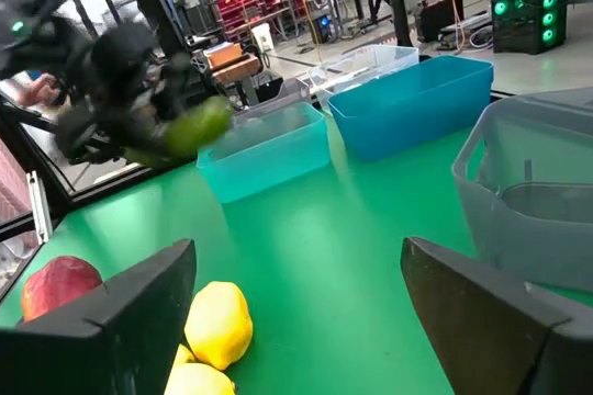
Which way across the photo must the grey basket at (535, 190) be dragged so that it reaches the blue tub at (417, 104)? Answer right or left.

left

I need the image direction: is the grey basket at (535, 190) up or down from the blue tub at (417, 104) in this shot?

down

